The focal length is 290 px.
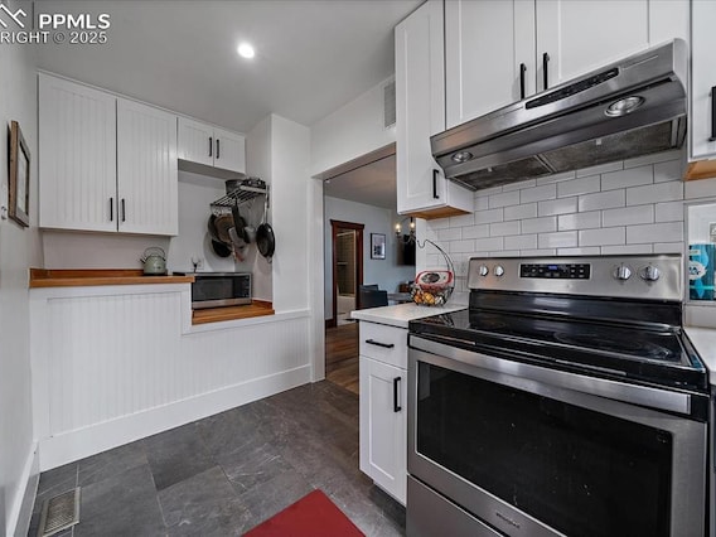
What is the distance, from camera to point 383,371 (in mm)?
1362

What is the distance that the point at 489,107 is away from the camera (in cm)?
130

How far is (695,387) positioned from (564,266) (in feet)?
2.26

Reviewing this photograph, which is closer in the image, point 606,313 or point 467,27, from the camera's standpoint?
point 606,313

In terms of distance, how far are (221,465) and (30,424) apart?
1081 millimetres

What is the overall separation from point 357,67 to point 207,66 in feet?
3.45

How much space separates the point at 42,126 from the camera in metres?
2.04

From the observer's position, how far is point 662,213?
1132mm

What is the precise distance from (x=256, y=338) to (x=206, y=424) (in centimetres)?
74

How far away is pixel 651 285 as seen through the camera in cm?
106

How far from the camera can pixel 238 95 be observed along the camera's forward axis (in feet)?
7.79

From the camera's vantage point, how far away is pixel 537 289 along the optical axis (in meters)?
1.31

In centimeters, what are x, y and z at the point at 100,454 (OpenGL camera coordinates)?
(-165, -119, -185)

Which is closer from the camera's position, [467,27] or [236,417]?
[467,27]

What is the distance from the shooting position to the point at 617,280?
3.67 ft

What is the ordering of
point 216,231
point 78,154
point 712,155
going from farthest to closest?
point 216,231
point 78,154
point 712,155

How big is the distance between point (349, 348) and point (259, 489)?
2725mm

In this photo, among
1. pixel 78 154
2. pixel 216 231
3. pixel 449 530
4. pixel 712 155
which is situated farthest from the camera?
pixel 216 231

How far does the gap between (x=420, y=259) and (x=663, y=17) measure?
1.38 metres

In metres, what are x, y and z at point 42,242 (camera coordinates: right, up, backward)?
(-2.49, 0.20, -2.27)

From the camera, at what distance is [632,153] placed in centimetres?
116

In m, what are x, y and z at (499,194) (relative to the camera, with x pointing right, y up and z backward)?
(0.76, 0.40, -1.58)

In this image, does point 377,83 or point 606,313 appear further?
point 377,83
